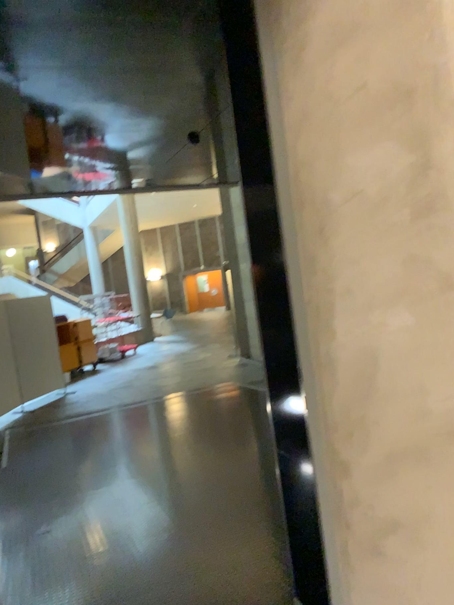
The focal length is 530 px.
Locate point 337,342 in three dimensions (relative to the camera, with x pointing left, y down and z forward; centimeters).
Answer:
(-36, 13, 173)

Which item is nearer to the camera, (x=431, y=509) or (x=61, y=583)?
(x=431, y=509)

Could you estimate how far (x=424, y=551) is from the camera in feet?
5.14

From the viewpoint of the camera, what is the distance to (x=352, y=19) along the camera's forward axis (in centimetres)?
151

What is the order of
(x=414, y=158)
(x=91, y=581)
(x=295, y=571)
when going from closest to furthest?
(x=414, y=158) → (x=295, y=571) → (x=91, y=581)

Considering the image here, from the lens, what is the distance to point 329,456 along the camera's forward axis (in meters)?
1.82

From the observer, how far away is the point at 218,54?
7.20 feet

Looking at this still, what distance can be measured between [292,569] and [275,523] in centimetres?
78

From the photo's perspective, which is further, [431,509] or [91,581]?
[91,581]

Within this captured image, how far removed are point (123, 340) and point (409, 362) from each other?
107 cm

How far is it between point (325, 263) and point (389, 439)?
583 mm

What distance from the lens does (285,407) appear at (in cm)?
200

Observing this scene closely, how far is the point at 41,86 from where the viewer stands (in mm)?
2645

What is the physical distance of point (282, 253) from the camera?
1878 millimetres

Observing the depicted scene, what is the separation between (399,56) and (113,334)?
1.35m

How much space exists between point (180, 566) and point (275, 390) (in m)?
1.28

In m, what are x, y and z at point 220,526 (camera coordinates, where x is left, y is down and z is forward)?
(0.04, 1.31, 3.09)

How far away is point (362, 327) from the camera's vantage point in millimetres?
1638

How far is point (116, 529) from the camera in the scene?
3.22 metres

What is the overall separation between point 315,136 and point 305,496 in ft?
4.20

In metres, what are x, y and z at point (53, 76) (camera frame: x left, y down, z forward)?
(0.84, -1.10, 2.58)

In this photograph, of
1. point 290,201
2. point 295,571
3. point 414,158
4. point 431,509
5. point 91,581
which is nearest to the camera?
point 414,158

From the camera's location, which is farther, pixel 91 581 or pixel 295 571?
pixel 91 581
